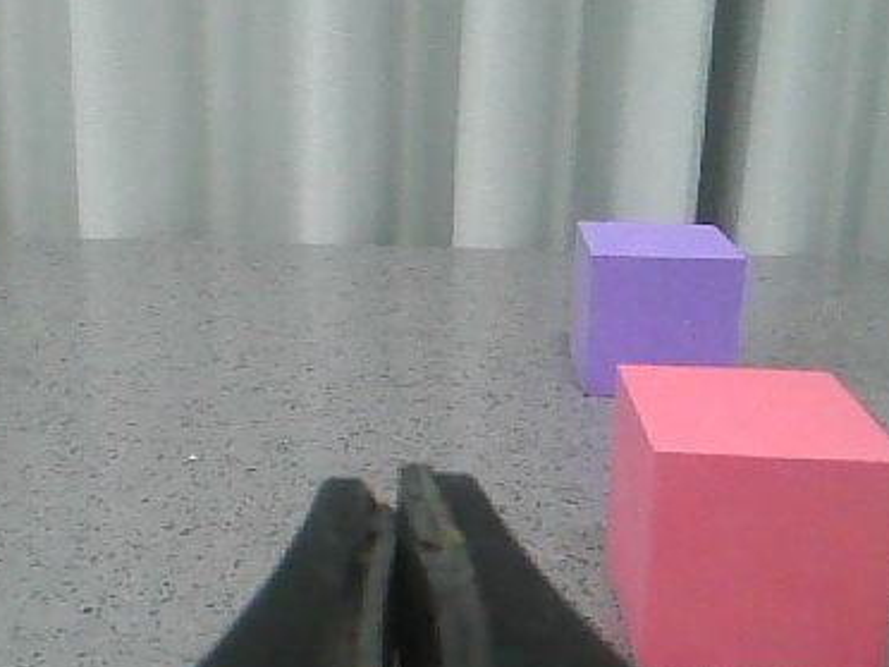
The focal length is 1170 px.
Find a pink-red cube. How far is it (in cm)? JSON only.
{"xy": [758, 484], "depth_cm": 27.9}
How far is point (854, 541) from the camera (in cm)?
28.2
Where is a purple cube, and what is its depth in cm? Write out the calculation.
Position in the image: (658, 292)
Edge pixels: (572, 308), (739, 308)
Apparent size = 739 - 572 = 167 px
True size ~ 6.7 cm
Distance from the camera = focal length * true size / apparent size = 1170 * 6.7 / 167 = 46.9 cm
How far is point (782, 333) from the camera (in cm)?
56.7
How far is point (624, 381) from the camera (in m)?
0.322
